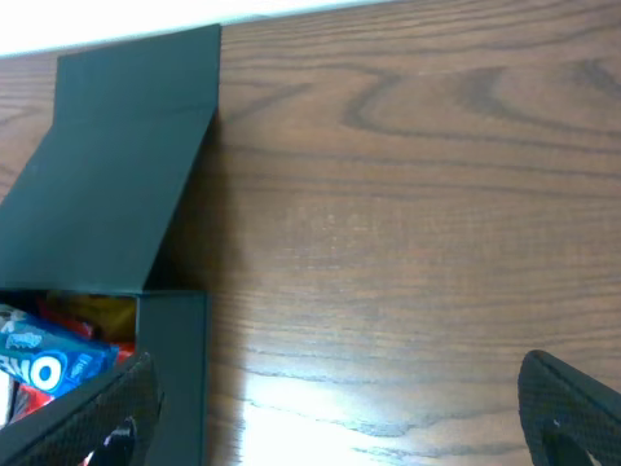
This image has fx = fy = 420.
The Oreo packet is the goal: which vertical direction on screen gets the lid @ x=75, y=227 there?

Down

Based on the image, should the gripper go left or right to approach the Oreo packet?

Left

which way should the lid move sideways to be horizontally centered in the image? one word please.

Right

